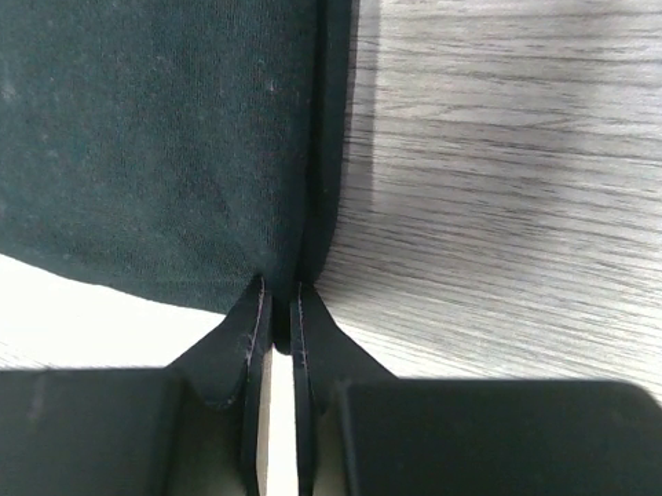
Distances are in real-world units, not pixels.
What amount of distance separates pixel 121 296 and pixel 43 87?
0.08 metres

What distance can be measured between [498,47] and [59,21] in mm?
100

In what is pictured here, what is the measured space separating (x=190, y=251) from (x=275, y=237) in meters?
0.03

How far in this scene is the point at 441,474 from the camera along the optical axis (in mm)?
32

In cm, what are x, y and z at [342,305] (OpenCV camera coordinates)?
(0.3, 1.5, 14.7)

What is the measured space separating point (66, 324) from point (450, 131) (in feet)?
0.60

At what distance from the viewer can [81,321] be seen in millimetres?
214

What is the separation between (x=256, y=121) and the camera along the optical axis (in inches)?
4.52

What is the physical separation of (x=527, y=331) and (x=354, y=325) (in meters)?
0.04

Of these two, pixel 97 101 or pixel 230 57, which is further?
pixel 97 101

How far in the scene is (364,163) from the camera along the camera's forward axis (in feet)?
0.40

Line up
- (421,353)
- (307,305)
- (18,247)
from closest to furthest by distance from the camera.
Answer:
(307,305) → (421,353) → (18,247)

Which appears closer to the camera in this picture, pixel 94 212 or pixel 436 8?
pixel 436 8

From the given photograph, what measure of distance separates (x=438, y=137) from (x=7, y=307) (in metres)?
0.22

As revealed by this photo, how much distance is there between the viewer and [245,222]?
0.13 meters

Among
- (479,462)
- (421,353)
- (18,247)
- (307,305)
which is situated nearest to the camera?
(479,462)

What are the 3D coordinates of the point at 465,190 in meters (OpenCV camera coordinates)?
(0.028, -0.012, 0.116)

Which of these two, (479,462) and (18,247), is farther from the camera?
(18,247)

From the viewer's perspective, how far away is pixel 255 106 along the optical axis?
0.11m

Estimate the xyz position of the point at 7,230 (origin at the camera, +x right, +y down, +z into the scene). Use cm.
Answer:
(-11.4, -0.6, 18.1)

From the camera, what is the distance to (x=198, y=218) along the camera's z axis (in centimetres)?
13.6

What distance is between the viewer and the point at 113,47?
4.75 inches

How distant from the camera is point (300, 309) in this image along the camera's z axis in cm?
12.2
